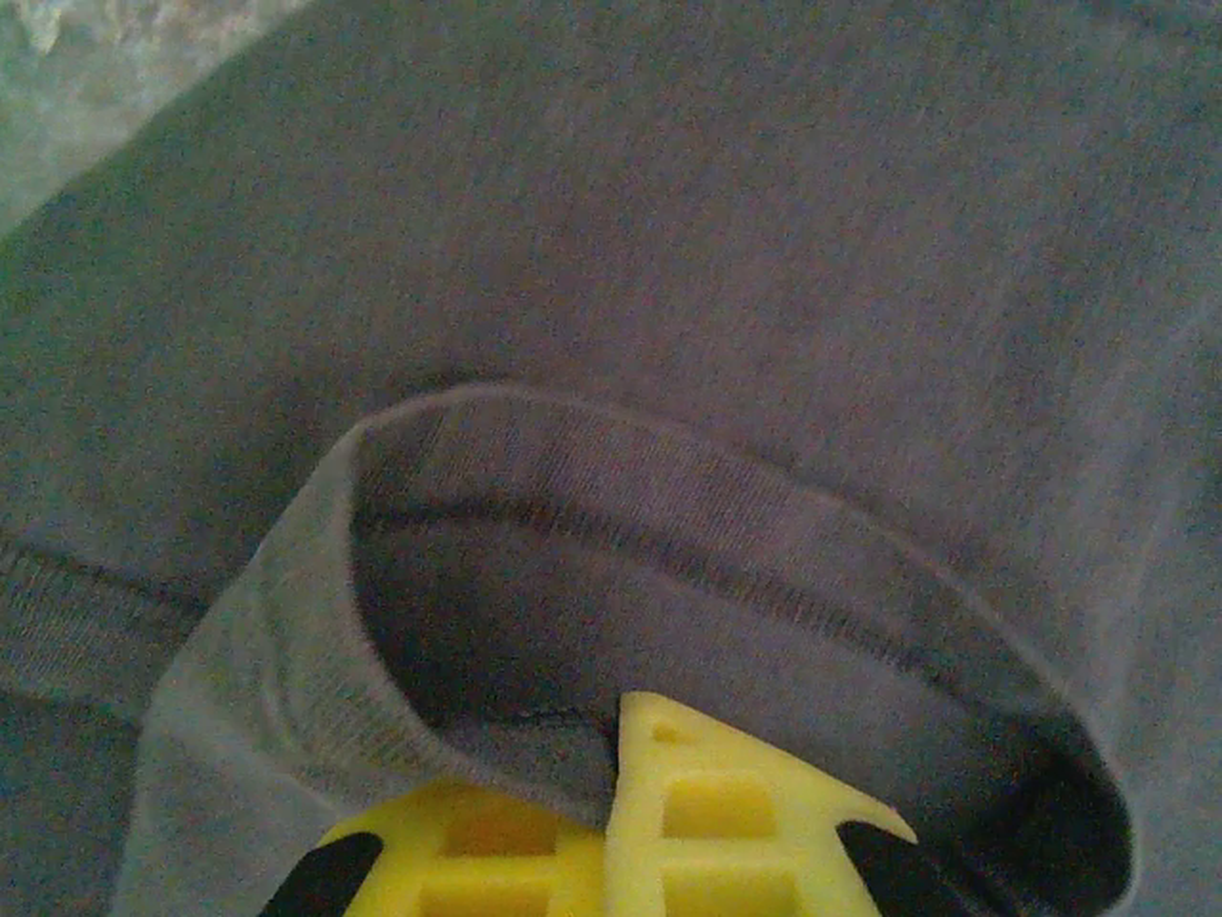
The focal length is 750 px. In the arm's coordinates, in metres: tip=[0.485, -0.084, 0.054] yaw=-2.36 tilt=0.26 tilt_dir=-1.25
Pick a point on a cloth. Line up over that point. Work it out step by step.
Cloth: at (884, 247)
Going straight down, the gripper lands at: (590, 630)
Error right in the image ≈ 0.049 m
Error up in the image ≈ 0.061 m
Image right, in the arm's axes = (cos(yaw), sin(yaw)) = (cos(-2.36), sin(-2.36)) = (-0.710, -0.704)
Image up, in the arm's axes = (-sin(yaw), cos(yaw)) = (0.704, -0.710)
Move = error right × image right + error up × image up = 0.049 × (-0.710, -0.704) + 0.061 × (0.704, -0.710) = (0.008, -0.078) m
Goal = tip + move = (0.485, -0.084) + (0.008, -0.078) = (0.493, -0.162) m
Length of the move = √(0.008² + (-0.078)²) = 0.078 m
Lined up to begin with (within 0.02 m)? 0.078 ≥ 0.02, so no
